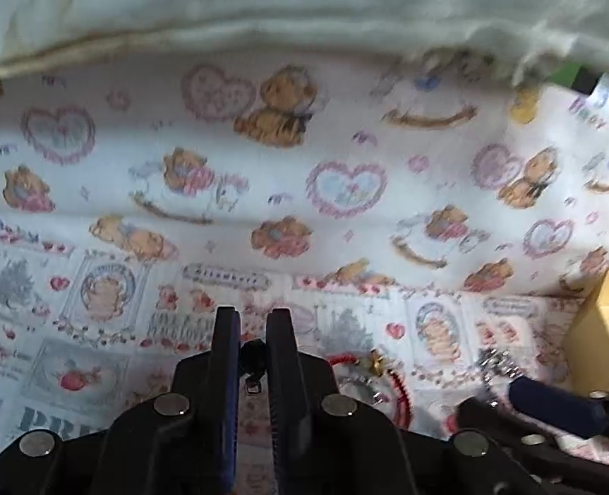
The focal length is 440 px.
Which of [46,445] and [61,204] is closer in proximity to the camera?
[46,445]

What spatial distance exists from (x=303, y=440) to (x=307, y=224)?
0.463ft

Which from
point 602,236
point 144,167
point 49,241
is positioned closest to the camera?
point 144,167

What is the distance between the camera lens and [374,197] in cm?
19.9

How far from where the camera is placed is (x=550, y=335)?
240mm

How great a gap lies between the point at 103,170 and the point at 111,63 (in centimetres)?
5.4

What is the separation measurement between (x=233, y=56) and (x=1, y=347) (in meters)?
0.160

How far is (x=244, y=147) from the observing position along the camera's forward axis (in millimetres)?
175

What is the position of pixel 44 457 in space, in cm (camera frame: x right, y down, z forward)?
(-4.3, 3.8, 5.9)

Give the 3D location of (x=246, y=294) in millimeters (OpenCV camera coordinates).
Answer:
(-28, 23, 214)

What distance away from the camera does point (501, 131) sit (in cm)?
17.4

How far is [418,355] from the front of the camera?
21.2cm

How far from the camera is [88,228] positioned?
20.2cm

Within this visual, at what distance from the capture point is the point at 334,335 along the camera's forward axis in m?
0.210

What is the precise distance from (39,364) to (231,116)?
13.4 centimetres

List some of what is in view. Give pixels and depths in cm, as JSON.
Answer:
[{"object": "small dark earring", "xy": [250, 359], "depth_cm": 11.7}]

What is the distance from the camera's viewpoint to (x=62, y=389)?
0.153 metres

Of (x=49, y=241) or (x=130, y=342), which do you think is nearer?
(x=130, y=342)
